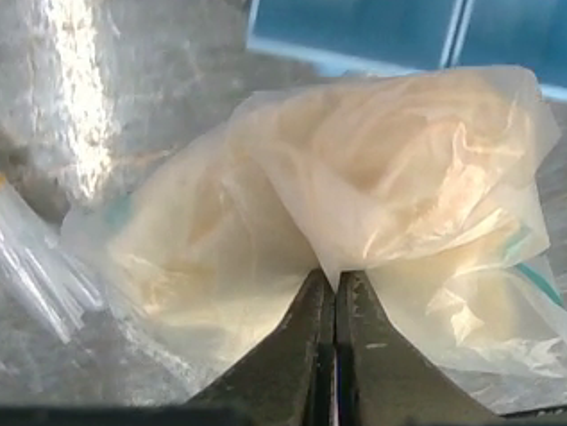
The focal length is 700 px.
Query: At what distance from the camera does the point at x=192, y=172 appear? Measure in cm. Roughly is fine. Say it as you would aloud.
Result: fourteen centimetres
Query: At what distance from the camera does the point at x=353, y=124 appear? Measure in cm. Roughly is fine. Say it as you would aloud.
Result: thirteen centimetres
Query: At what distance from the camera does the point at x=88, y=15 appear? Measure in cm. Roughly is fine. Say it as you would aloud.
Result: thirty-one centimetres
